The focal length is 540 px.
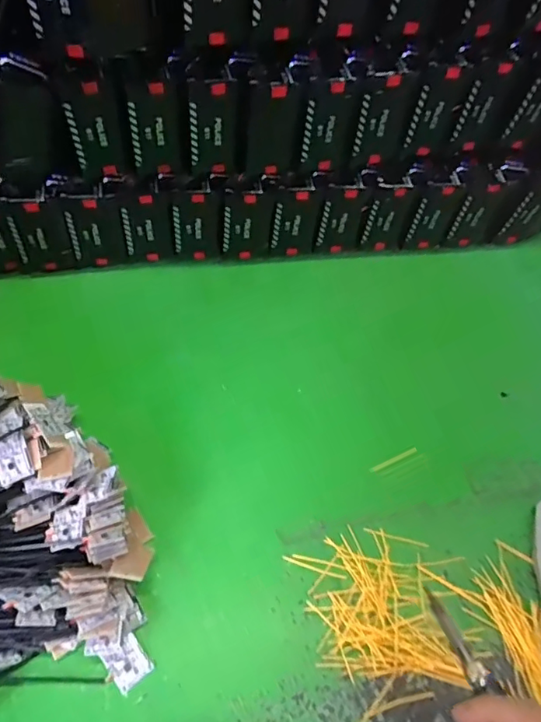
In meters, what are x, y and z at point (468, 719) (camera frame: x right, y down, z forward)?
(0.109, 0.197, 0.296)

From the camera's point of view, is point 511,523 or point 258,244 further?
point 258,244

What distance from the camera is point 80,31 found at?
0.411m

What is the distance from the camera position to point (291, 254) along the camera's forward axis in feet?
2.176

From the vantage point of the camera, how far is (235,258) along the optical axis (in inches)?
25.82

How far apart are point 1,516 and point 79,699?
14.5 cm

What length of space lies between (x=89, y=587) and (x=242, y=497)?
5.46 inches

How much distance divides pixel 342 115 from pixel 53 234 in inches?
12.74

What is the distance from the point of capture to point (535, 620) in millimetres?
405

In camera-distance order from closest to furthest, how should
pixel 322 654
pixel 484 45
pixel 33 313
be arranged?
pixel 322 654 < pixel 484 45 < pixel 33 313

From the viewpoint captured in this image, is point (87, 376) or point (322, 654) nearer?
point (322, 654)

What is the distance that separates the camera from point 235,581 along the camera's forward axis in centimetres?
41.6

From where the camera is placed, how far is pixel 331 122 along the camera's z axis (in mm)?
525

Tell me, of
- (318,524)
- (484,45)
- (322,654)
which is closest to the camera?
(322,654)

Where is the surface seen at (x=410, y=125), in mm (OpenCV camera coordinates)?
(145, -244, 557)

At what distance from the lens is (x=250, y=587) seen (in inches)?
16.32

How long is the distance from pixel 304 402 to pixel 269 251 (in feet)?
0.706

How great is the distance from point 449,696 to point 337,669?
0.078m

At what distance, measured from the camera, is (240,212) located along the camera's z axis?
1.940ft

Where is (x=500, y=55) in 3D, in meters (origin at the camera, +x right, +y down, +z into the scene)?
(0.222, -0.294, 0.517)

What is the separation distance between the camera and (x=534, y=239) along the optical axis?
0.744m

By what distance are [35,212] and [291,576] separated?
0.428 meters

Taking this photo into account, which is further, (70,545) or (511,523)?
(511,523)
